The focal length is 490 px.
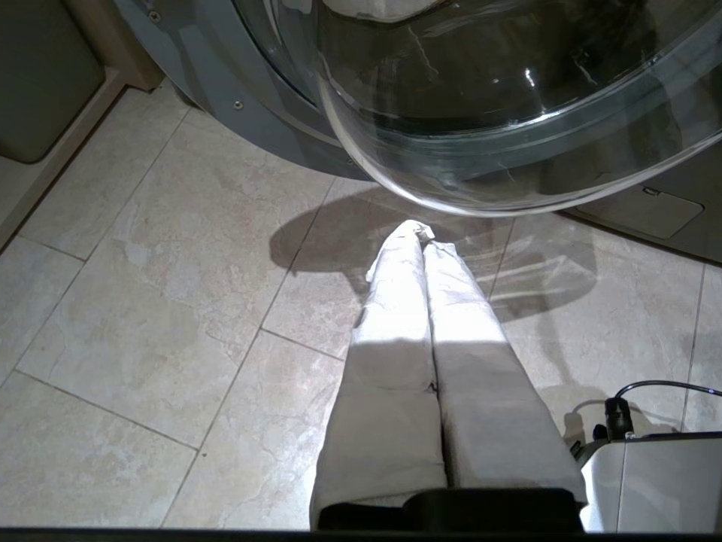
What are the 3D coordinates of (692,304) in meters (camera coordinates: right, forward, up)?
(0.563, 0.805, -0.057)

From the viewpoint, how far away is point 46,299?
0.84 metres

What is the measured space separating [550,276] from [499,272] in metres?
0.09

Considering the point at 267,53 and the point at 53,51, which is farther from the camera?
the point at 53,51

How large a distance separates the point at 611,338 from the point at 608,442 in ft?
1.12

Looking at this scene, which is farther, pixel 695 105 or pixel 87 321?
pixel 87 321

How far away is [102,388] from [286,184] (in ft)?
1.51

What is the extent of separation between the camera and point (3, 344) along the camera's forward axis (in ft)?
2.66

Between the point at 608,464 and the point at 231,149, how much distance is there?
81.1 centimetres

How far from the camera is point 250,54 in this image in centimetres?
35.1

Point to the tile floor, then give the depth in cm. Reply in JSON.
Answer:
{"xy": [119, 338], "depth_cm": 80.9}

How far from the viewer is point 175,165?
942 mm

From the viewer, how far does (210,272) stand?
85.1 centimetres

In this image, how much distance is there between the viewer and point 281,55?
348 millimetres

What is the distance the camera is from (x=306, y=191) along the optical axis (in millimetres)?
913

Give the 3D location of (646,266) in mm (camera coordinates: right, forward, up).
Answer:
(500, 835, 7)

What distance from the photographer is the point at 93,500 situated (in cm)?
71.1
